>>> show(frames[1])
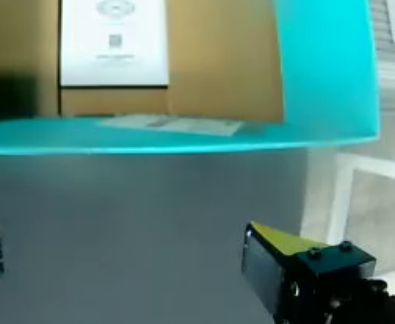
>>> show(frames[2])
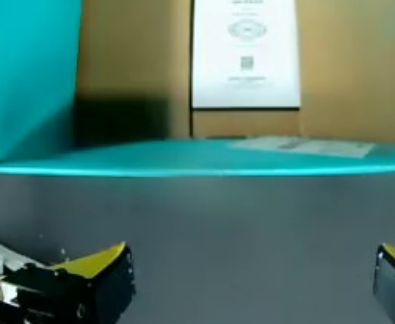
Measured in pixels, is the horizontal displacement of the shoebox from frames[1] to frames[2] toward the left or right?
Right.
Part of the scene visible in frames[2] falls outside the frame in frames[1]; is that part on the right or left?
Left.
